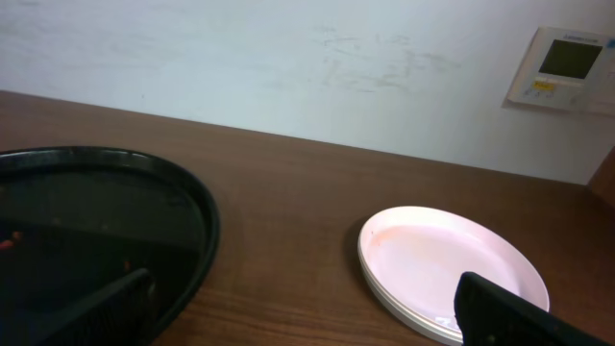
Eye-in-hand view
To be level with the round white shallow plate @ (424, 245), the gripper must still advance 24.2 centimetres.
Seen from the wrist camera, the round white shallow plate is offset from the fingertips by 14.7 centimetres to the right.
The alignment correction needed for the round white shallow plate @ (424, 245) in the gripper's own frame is 14.7 centimetres to the right and 17.2 centimetres down.
